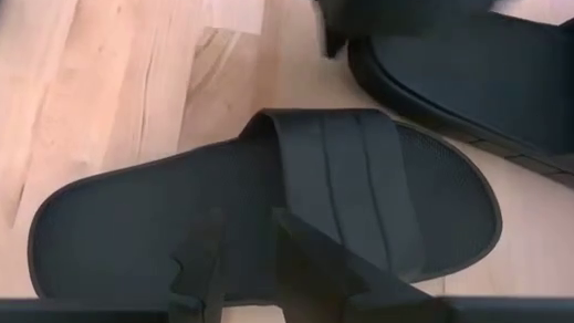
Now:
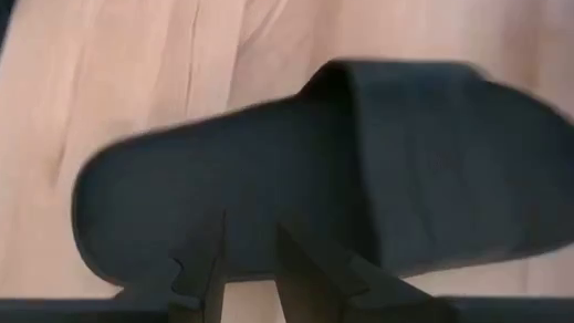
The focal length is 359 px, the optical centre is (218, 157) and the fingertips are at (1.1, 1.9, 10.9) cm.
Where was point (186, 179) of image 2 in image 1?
[137, 217]
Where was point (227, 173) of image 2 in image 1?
[174, 211]
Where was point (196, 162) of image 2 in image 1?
[146, 201]
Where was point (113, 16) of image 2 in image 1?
[72, 66]
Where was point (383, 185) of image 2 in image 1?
[305, 216]
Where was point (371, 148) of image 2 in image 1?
[292, 184]
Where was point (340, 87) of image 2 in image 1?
[270, 132]
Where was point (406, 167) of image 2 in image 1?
[324, 199]
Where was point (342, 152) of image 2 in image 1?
[273, 188]
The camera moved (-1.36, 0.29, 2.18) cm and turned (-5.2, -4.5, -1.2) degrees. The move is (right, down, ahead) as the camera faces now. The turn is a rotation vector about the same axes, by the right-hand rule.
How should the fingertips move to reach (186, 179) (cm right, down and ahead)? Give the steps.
Same point in image 1: (137, 217)
Lens distortion: small
With the camera's turn undone = (137, 217) rotated by (5.2, 4.5, 1.2) degrees = (166, 182)
Disparity in x = 166 - 186 = -20 px
Pixels from centre = 166 - 218 = -52 px
Depth = (focal length * move right - pixels from centre * move ahead) / disparity = (359 * (-1.36) - (-52) * 2.18) / (-20) = (-488.24 - (-113.36)) / (-20) = -374.88 / (-20) = 18.7 cm
Right of the camera = (x - centre x) * depth / focal length = (186 - 218) * 18.7 / 359 = -1.7 cm
Down from the camera = (y - centre y) * depth / focal length = (179 - 157) * 18.7 / 359 = 1.1 cm
From the fingertips = (right, down, depth) - fingertips = (-1.7, 1.1, 18.7) - (1.1, 1.9, 10.9) = (-2.8, -0.8, 7.8) cm
Between the fingers? no
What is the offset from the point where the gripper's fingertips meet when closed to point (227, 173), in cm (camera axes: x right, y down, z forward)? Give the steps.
Same point in image 1: (174, 211)
Lens distortion: small
With the camera's turn undone = (174, 211) rotated by (5.2, 4.5, 1.2) degrees = (202, 177)
Disparity in x = 202 - 227 = -25 px
Pixels from centre = 202 - 218 = -16 px
Depth = (focal length * move right - pixels from centre * move ahead) / disparity = (359 * (-1.36) - (-16) * 2.18) / (-25) = (-488.24 - (-34.88)) / (-25) = -453.36 / (-25) = 18.1 cm
Right of the camera = (x - centre x) * depth / focal length = (227 - 218) * 18.1 / 359 = 0.5 cm
Down from the camera = (y - centre y) * depth / focal length = (173 - 157) * 18.1 / 359 = 0.8 cm
From the fingertips = (right, down, depth) - fingertips = (0.5, 0.8, 18.1) - (1.1, 1.9, 10.9) = (-0.6, -1.1, 7.2) cm
Between the fingers? no
